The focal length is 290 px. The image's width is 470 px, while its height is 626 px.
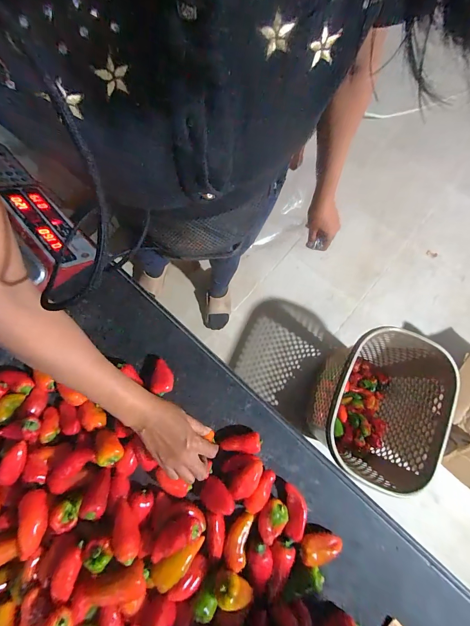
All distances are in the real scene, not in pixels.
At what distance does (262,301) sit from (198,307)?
0.292m

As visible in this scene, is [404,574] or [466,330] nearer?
[404,574]

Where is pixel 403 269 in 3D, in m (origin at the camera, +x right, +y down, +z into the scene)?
(0.779, -0.201, 1.367)

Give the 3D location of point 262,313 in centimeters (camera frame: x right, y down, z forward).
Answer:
(12.2, 0.1, 130.6)

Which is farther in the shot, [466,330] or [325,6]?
[466,330]

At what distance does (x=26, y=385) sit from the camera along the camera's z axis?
490 mm

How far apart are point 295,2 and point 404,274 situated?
1.408 metres

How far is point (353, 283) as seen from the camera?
1352 millimetres

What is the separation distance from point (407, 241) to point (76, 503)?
1.555 metres

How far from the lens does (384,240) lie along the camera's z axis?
140.6 centimetres

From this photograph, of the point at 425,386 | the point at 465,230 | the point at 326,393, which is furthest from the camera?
the point at 465,230

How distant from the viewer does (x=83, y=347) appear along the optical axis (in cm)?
35.6

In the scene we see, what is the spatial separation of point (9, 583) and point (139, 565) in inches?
7.52

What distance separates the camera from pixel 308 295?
4.369 feet

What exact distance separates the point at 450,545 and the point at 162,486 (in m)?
1.297

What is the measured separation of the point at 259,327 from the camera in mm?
1293

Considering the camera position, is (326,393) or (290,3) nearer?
(290,3)

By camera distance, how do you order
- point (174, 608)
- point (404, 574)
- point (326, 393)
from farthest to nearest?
point (326, 393)
point (404, 574)
point (174, 608)

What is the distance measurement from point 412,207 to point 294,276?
2.273 ft

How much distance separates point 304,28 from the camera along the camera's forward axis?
0.180 metres

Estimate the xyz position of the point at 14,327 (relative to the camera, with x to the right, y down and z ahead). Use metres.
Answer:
(-0.225, 0.015, 0.285)

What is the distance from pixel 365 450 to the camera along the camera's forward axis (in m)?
1.017

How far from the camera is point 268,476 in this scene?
1.540 ft
